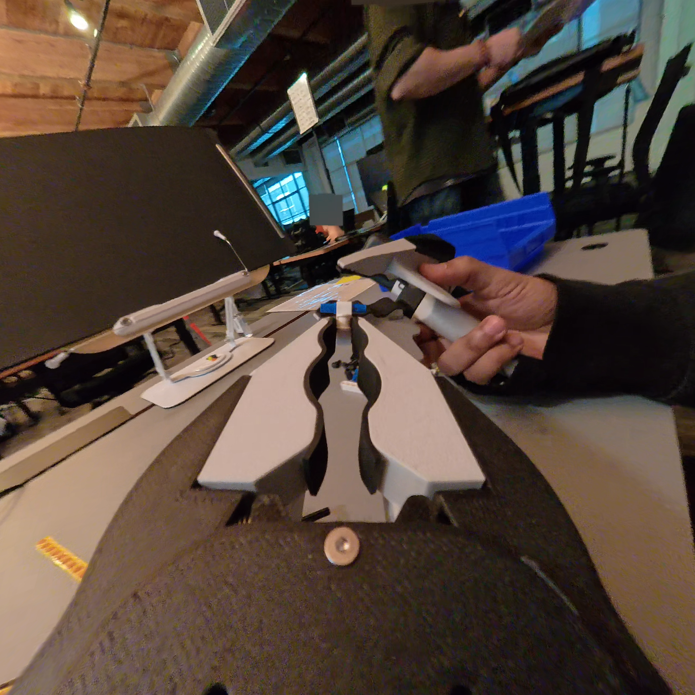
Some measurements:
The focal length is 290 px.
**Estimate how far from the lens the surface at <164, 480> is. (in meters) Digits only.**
0.064

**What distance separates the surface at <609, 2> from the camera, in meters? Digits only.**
4.071

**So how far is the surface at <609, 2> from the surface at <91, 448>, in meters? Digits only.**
7.361

